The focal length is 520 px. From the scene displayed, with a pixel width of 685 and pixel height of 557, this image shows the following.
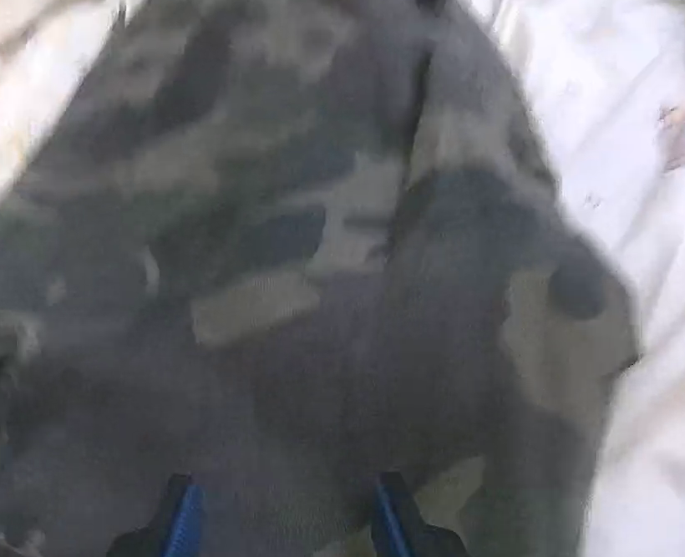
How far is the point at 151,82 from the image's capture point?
29.3cm

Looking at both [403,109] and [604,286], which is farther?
[403,109]

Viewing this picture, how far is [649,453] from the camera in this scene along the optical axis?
15.2 cm

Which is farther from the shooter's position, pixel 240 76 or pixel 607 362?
pixel 240 76

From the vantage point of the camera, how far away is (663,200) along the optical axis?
0.21 meters

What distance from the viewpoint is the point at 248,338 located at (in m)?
0.17

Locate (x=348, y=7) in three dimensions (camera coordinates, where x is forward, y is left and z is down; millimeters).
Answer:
(295, -8, -173)

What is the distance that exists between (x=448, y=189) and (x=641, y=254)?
3.75 inches

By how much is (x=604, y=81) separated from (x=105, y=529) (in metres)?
0.34

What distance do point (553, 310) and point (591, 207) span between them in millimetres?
99

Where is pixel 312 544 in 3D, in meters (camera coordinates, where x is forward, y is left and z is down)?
(0.126, 0.007, 0.072)

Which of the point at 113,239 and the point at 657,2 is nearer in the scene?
the point at 113,239

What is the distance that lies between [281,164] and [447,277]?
0.294ft

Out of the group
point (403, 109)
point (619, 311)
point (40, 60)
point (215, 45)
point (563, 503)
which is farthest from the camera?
point (40, 60)

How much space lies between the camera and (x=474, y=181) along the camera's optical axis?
0.632ft

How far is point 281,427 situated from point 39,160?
243 mm

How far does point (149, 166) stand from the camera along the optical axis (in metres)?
0.24

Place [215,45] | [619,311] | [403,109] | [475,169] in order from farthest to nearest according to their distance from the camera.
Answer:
[215,45], [403,109], [475,169], [619,311]

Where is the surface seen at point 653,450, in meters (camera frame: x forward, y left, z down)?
(0.151, -0.113, 0.055)

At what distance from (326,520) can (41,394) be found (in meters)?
0.12

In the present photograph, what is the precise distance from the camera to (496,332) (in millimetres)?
152

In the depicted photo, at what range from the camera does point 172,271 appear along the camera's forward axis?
0.20 m

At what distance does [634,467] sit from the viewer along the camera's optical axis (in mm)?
150
